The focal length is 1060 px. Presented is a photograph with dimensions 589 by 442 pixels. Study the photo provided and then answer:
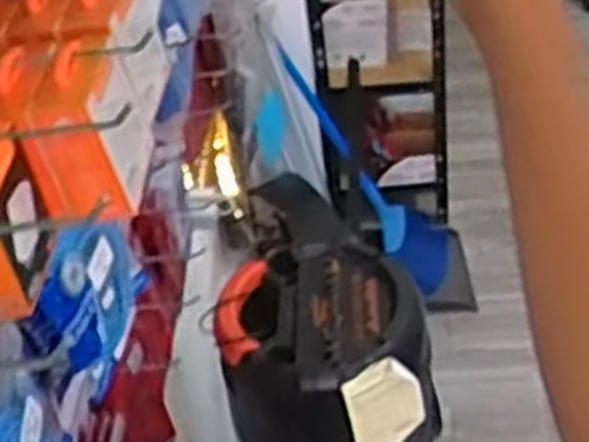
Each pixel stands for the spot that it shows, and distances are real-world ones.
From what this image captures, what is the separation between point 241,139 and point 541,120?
1.312m

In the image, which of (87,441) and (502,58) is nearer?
(502,58)

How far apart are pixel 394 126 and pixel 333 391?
1299 mm

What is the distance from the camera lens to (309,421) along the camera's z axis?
4.552ft

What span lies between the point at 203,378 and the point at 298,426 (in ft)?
1.260

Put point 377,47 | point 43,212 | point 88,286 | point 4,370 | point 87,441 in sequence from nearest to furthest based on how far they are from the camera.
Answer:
point 43,212, point 4,370, point 88,286, point 87,441, point 377,47

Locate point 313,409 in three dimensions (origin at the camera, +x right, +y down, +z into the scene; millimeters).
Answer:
(25, 239, 1363)

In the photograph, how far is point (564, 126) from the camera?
0.462 meters

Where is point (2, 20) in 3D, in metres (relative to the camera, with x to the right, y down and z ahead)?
(-0.201, -0.139, 0.753)

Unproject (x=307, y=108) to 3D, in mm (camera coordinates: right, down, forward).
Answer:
(29, -240, 2258)

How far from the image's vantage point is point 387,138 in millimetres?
2566

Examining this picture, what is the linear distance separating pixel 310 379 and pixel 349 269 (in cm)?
18.4

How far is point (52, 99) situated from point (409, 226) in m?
1.900

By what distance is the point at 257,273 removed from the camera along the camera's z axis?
1.447 m

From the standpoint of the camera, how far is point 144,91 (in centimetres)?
79.5

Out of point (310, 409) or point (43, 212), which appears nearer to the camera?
point (43, 212)

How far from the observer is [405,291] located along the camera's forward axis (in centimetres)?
142.4

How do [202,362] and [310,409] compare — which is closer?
[310,409]

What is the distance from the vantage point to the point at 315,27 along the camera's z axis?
2.223 meters

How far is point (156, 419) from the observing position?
1.234 m

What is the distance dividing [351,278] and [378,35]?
982 mm

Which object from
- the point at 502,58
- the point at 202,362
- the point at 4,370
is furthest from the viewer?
the point at 202,362

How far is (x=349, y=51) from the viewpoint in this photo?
2329 millimetres
